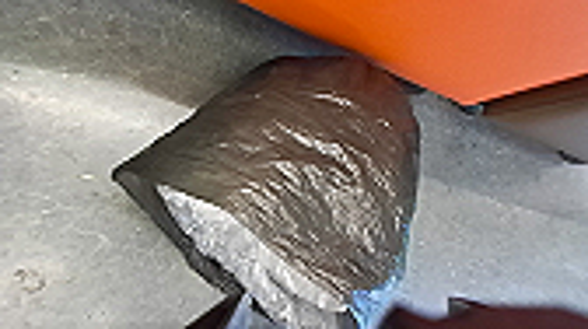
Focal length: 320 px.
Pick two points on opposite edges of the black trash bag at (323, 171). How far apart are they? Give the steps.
Real size ≈ 32.5 cm
Edges: (209, 276), (405, 97)
Apparent size = √((405 - 209)² + (276 - 97)²) = 265 px
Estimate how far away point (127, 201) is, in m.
0.38
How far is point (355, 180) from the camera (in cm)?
28.9
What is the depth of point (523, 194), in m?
0.80
